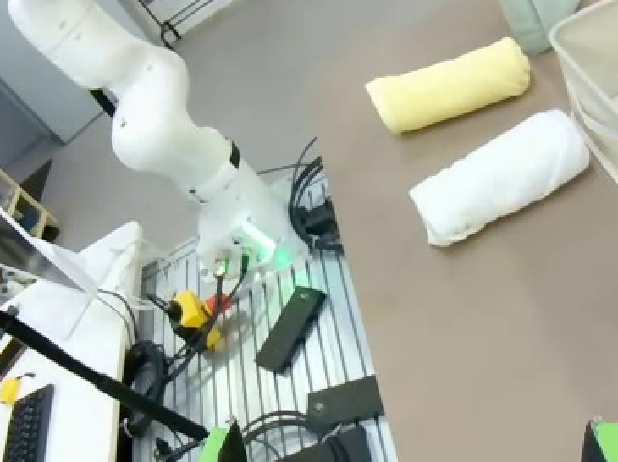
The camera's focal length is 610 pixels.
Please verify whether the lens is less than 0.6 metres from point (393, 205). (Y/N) N
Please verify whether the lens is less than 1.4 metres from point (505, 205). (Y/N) Y
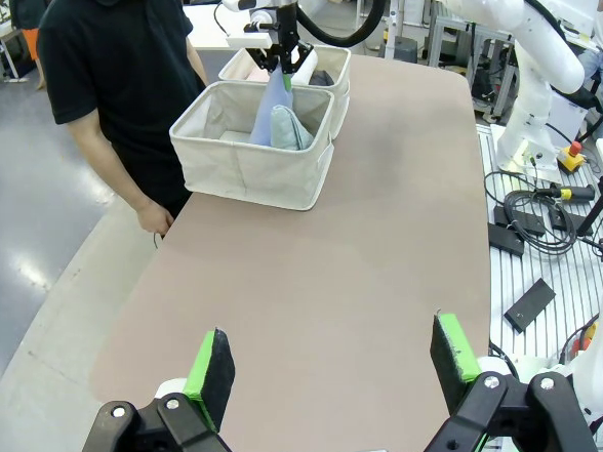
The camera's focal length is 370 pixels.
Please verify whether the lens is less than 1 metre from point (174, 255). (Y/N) Y
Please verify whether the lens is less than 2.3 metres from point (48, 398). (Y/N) Y
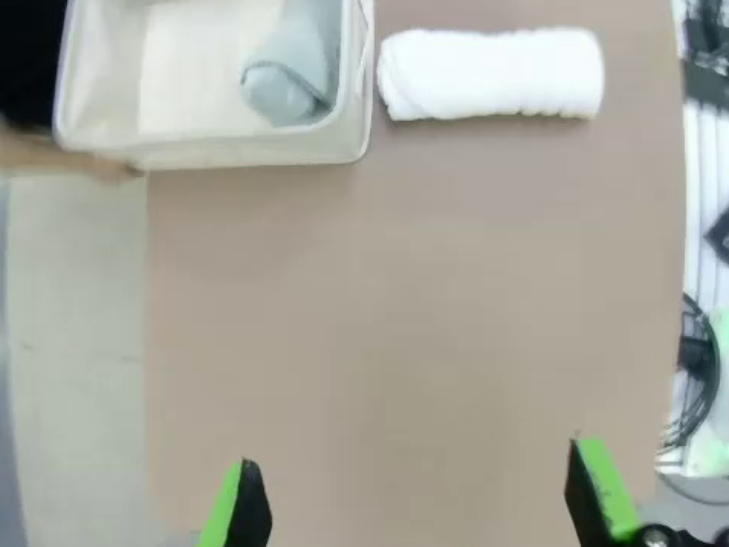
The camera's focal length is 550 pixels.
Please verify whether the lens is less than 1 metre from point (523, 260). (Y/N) Y
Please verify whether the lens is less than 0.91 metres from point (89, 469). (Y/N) N
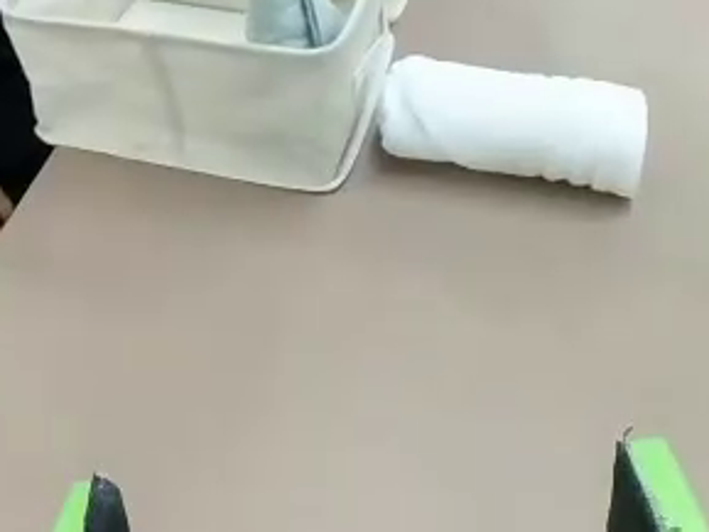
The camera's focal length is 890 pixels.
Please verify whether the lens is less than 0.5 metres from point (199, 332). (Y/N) N
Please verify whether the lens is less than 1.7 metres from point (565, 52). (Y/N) Y
